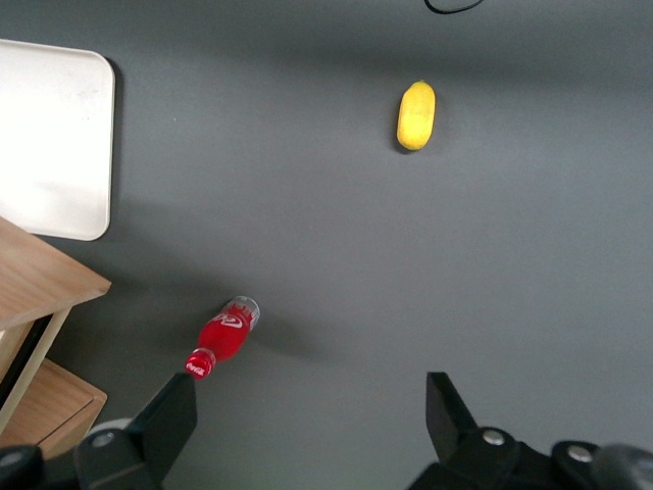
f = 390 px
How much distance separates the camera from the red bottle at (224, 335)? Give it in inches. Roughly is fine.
19 inches

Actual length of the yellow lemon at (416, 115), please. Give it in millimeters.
90 millimeters

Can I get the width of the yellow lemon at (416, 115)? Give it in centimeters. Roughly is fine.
5 centimeters

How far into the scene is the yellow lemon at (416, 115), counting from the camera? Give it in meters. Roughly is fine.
0.51 meters

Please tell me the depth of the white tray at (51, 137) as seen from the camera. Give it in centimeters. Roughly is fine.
57 centimeters

